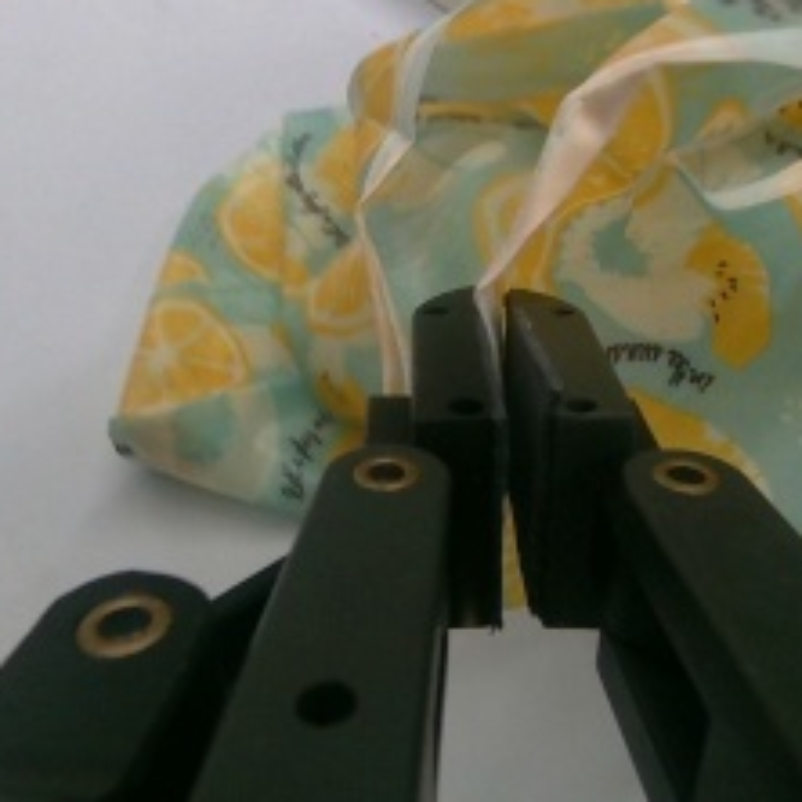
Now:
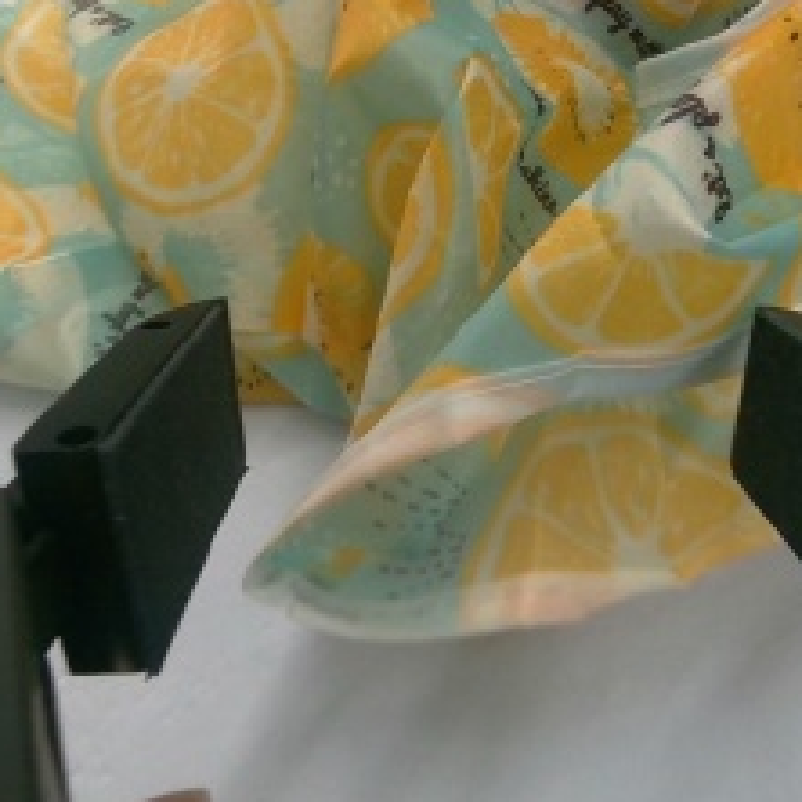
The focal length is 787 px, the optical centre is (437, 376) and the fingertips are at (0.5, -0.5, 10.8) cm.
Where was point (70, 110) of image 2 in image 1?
[268, 261]
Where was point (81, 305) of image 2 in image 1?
[272, 426]
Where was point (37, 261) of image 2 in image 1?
[243, 390]
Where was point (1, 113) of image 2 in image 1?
[216, 260]
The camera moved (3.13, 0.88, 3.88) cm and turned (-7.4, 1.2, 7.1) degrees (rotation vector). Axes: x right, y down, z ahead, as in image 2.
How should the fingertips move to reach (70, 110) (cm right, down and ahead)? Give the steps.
In image 1: (268, 261)
Lens distortion: small
Corrected for the turn = (268, 261) rotated by (7.4, -1.2, -7.1) degrees = (226, 178)
Shift in x = 226 − 70 = 156 px
Pixels from centre = 226 − 437 = -211 px
Depth = (focal length × move right − pixels from centre × move ahead) / shift = (787 × 3.13 − (-211) × 3.88) / 156 = (2463.31 − (-818.68)) / 156 = 3281.99 / 156 = 21.0 cm
Right of the camera = (x − centre x) × depth / focal length = (70 − 437) × 21.0 / 787 = -9.8 cm
Down from the camera = (y − centre y) × depth / focal length = (110 − 376) × 21.0 / 787 = -7.1 cm
From the fingertips = (right, down, depth) − fingertips = (-9.8, -7.1, 21.0) − (0.5, -0.5, 10.8) = (-10.3, -6.6, 10.2) cm
Would closing now pinch that exact spot? no
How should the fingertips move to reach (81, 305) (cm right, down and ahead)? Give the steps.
In image 1: (272, 426)
Lens distortion: small
Corrected for the turn = (272, 426) rotated by (7.4, -1.2, -7.1) degrees = (256, 346)
Shift in x = 256 − 81 = 175 px
Pixels from centre = 256 − 437 = -181 px
Depth = (focal length × move right − pixels from centre × move ahead) / shift = (787 × 3.13 − (-181) × 3.88) / 175 = (2463.31 − (-702.28)) / 175 = 3165.59 / 175 = 18.1 cm
Right of the camera = (x − centre x) × depth / focal length = (81 − 437) × 18.1 / 787 = -8.2 cm
Down from the camera = (y − centre y) × depth / focal length = (305 − 376) × 18.1 / 787 = -1.6 cm
From the fingertips = (right, down, depth) − fingertips = (-8.2, -1.6, 18.1) − (0.5, -0.5, 10.8) = (-8.7, -1.1, 7.3) cm
Would closing now pinch that exact spot? no
